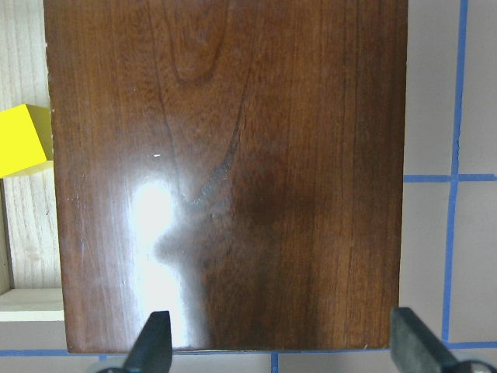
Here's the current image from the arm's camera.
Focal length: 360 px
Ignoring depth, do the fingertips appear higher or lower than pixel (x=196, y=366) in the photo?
higher
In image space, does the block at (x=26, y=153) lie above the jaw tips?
yes
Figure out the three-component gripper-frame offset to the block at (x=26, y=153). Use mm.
201 millimetres left / 70 millimetres up / 147 millimetres forward
